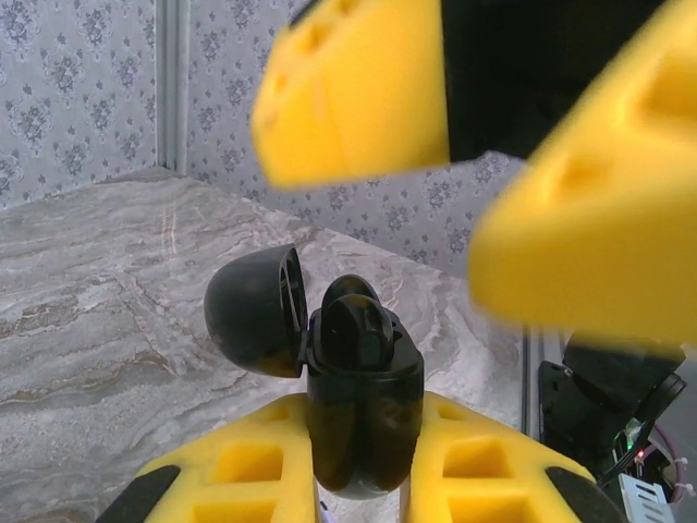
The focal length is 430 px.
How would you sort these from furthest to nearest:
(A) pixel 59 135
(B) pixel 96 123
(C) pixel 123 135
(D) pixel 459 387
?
(C) pixel 123 135, (B) pixel 96 123, (A) pixel 59 135, (D) pixel 459 387

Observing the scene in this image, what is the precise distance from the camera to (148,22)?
732 mm

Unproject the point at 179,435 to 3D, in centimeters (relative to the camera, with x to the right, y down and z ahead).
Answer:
(-13.9, 14.4, 35.2)

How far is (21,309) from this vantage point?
1.414 ft

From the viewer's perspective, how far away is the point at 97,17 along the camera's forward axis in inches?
25.23

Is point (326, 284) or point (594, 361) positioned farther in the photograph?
point (326, 284)

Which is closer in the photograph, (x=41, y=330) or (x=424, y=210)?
(x=41, y=330)

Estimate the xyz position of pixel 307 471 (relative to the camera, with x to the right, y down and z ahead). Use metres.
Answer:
(-0.006, 0.032, 0.064)

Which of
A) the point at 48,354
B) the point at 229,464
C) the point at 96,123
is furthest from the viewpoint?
the point at 96,123

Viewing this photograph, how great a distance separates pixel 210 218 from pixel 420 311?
1.199ft

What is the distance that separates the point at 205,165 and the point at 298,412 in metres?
0.883

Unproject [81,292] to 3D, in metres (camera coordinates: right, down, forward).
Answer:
(-0.296, 0.034, 0.473)

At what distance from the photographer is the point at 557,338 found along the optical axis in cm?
59.9

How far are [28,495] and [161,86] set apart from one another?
0.723 metres

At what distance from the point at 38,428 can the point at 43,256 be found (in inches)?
10.29

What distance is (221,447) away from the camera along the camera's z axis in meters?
0.070

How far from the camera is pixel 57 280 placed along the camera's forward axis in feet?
1.582

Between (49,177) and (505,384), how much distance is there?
28.31 inches

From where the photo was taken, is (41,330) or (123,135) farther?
(123,135)

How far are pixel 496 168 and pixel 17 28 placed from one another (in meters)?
0.691

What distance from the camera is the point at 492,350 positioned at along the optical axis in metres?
0.543

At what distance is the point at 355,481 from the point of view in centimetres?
7.4

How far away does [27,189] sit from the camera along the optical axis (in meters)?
0.629
